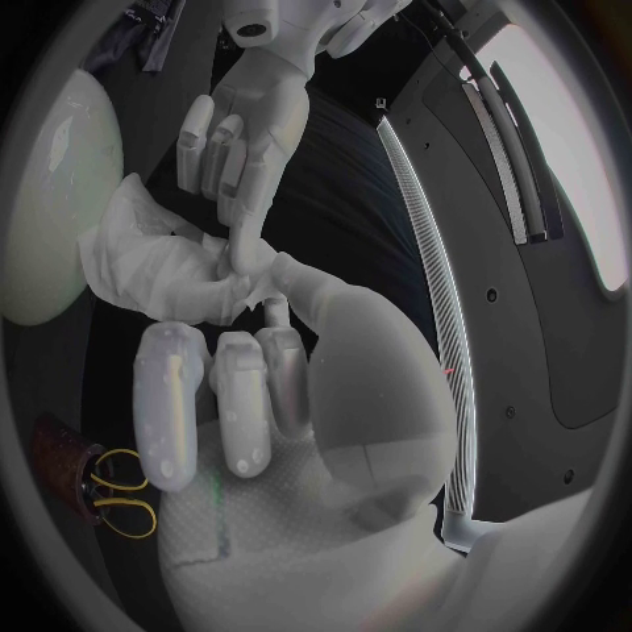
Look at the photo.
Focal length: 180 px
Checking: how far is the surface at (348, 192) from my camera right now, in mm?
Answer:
Around 1086 mm
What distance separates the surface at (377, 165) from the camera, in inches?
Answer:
Around 59.1 in
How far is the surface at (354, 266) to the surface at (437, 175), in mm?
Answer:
Around 1357 mm
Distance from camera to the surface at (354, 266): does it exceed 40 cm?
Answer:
Yes
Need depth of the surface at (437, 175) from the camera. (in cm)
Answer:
Around 125.2 cm
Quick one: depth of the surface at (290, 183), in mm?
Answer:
Around 839 mm
